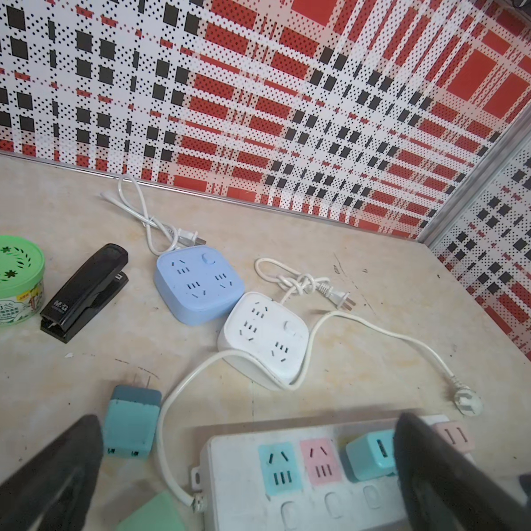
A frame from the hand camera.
Is the teal charger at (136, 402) to the left or right of the teal plug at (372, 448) in the image?

left

Does the teal charger come in narrower than 0.7 inches?

no

